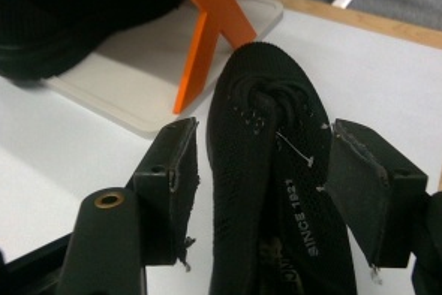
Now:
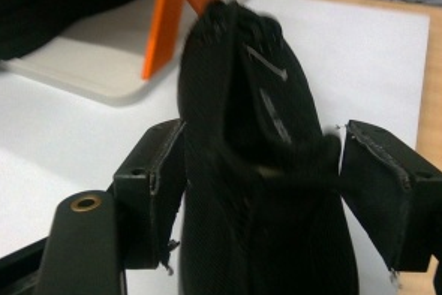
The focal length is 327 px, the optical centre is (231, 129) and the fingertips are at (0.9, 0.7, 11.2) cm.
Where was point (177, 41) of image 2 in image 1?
[210, 70]
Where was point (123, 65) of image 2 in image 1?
[155, 93]
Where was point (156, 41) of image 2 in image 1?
[189, 77]
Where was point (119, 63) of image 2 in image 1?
[151, 91]
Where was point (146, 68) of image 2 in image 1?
[177, 103]
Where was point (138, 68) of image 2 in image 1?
[170, 100]
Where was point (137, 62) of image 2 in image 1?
[169, 92]
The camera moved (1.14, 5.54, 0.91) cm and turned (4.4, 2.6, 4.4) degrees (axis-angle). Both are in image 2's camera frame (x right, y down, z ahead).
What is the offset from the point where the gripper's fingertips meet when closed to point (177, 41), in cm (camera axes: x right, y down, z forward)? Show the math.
Same point in image 1: (210, 70)
Lens distortion: small
Corrected for the turn = (210, 70) rotated by (-4.4, -2.6, -4.4) degrees = (192, 98)
Disparity in y = 98 − 41 = 57 px
Pixels from centre = 98 − 129 = -31 px
Depth = (focal length × move down − pixels from centre × move ahead) / disparity = (327 × 5.54 − (-31) × 0.91) / 57 = (1811.58 − (-28.21)) / 57 = 1839.79 / 57 = 32.3 cm
Right of the camera = (x − centre x) × depth / focal length = (177 − 231) × 32.3 / 327 = -5.3 cm
Down from the camera = (y − centre y) × depth / focal length = (41 − 129) × 32.3 / 327 = -8.7 cm
Offset = (right, down, depth) − fingertips = (-5.3, -8.7, 32.3) − (0.9, 0.7, 11.2) = (-6.2, -9.4, 21.1) cm
If I closed now, would that point be between the fingertips? no
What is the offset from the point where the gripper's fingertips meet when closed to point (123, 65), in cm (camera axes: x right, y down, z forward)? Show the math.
Same point in image 1: (155, 93)
Lens distortion: small
Corrected for the turn = (155, 93) rotated by (-4.4, -2.6, -4.4) degrees = (138, 124)
Disparity in y = 124 − 65 = 59 px
Pixels from centre = 124 − 129 = -5 px
Depth = (focal length × move down − pixels from centre × move ahead) / disparity = (327 × 5.54 − (-5) × 0.91) / 59 = (1811.58 − (-4.55)) / 59 = 1816.13 / 59 = 30.8 cm
Right of the camera = (x − centre x) × depth / focal length = (123 − 231) × 30.8 / 327 = -10.2 cm
Down from the camera = (y − centre y) × depth / focal length = (65 − 129) × 30.8 / 327 = -6.0 cm
Offset = (right, down, depth) − fingertips = (-10.2, -6.0, 30.8) − (0.9, 0.7, 11.2) = (-11.1, -6.7, 19.6) cm
If I closed now, would that point be between the fingertips? no
